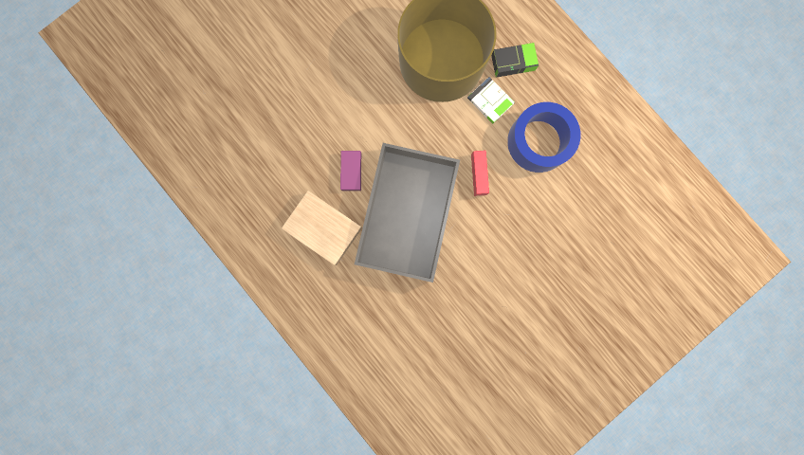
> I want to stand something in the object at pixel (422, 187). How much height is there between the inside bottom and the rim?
4 cm.
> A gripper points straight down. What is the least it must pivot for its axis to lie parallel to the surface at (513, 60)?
90 deg.
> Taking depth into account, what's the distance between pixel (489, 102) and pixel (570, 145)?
16 cm.
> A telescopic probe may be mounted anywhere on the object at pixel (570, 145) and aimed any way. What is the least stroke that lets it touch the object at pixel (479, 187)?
5 cm.
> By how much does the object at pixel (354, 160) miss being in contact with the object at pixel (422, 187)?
2 cm.
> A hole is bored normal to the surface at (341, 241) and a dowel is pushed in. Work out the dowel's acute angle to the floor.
90 deg.
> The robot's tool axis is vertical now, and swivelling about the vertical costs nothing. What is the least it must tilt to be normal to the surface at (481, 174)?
1 deg.
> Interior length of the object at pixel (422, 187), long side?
20 cm.
